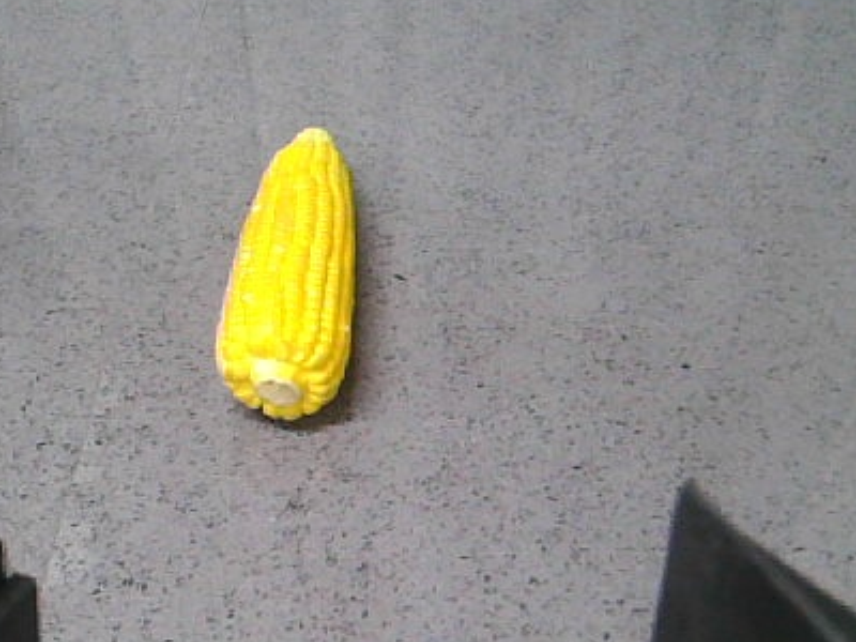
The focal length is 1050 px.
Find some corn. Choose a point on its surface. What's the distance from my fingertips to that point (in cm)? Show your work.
Where the fingertips would meet: pixel (347, 606), depth ~ 11.7 cm
Corn: pixel (292, 283), depth ~ 40.4 cm
Ahead = object depth - fingertip depth = 40.4 - 11.7 = 28.7 cm
Right of the fingertips ~ -1.4 cm
Down from the fingertips ~ -4.5 cm
Total distance = sqrt(ahead**2 + right**2 + down**2) = sqrt(28.7**2 + (-1.4)**2 + (-4.5)**2) = 29.1 cm
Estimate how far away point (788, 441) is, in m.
0.40
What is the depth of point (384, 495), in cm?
38.5
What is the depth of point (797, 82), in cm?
58.9
